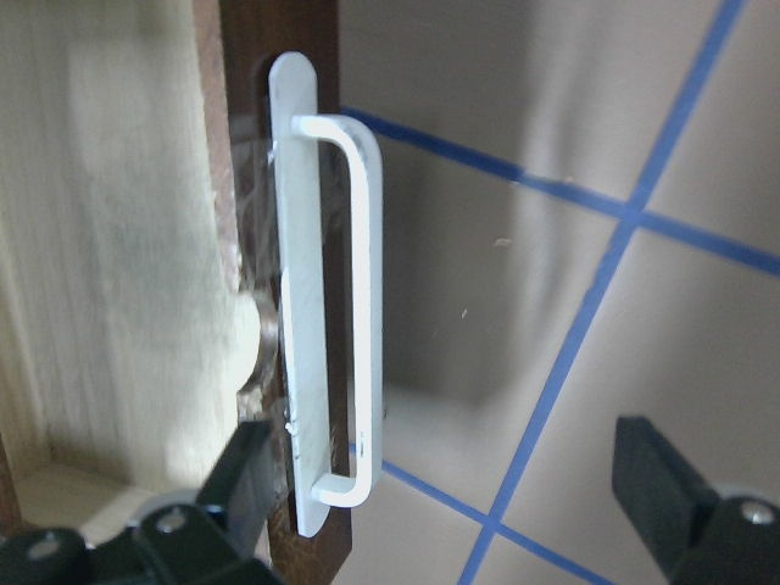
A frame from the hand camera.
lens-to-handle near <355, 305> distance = 21.9 centimetres
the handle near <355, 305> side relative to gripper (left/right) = Left
